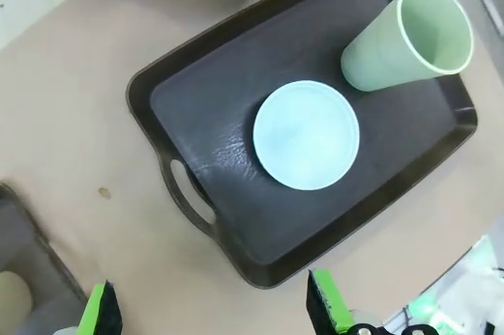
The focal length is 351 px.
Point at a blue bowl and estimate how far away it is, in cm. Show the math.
Pixel: (305, 135)
Endpoints: (305, 80), (305, 189)
Apparent size = 189 − 80 = 109 px
Actual size ≈ 11.3 cm
Depth = focal length × actual size / apparent size = 351 × 11.3 / 109 = 36.4 cm
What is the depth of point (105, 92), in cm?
38.5
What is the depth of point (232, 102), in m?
0.397
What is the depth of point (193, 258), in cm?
40.7
